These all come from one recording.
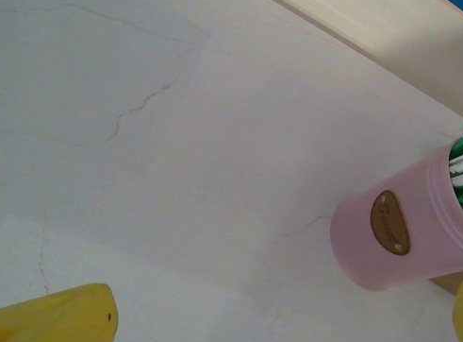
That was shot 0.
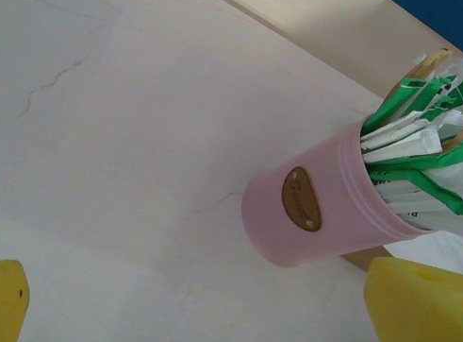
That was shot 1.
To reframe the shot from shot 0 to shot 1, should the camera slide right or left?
right
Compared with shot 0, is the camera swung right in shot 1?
yes
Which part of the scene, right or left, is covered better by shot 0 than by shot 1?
left
